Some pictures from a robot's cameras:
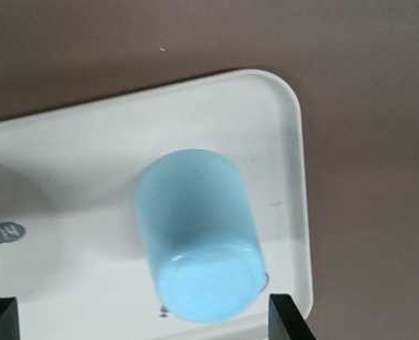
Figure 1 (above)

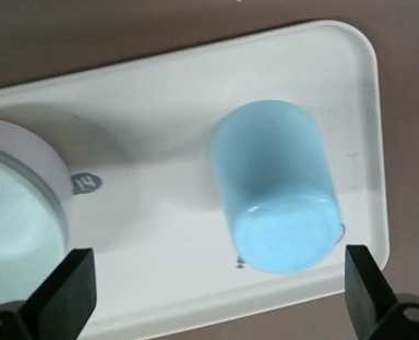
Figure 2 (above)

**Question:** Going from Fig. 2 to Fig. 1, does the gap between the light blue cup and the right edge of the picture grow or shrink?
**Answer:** grow

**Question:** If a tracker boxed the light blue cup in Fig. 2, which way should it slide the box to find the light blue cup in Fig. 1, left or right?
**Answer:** left

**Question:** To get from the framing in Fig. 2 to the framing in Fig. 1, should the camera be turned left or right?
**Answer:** right

